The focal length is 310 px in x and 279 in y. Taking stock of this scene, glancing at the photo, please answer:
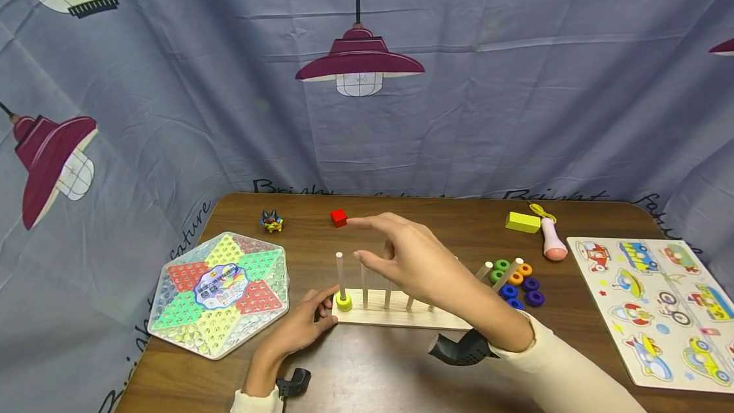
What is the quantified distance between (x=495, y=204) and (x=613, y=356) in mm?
372

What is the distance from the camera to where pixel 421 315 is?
0.56 metres

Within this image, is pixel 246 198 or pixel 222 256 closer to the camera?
pixel 222 256

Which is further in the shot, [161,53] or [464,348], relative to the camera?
[161,53]

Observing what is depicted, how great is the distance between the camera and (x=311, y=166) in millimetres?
693

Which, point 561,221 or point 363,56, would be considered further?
point 561,221

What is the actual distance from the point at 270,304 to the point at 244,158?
0.36 metres

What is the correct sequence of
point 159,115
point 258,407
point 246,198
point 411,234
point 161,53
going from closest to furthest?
point 411,234
point 258,407
point 161,53
point 159,115
point 246,198

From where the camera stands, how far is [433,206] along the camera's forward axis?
76.2 centimetres

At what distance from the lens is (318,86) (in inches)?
20.32

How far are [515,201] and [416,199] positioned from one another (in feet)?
0.75

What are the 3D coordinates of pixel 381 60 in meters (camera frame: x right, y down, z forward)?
(0.022, -0.254, 0.492)

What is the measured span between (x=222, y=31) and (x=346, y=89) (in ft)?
0.68

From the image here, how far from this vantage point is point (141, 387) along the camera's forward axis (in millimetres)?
467

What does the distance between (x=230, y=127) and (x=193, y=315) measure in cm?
41.2

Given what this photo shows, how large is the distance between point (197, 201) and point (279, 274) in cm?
30.3

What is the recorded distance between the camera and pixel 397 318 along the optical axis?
55.4 centimetres

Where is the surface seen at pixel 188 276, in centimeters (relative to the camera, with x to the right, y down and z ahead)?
(-36.7, 15.9, 60.0)

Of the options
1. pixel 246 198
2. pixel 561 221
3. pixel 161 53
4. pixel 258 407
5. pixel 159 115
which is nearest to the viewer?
pixel 258 407

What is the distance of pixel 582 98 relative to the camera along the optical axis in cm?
55.1

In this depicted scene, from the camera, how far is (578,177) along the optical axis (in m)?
0.73

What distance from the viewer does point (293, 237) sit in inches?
27.26

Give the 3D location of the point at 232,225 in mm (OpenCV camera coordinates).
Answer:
(-321, 51, 706)
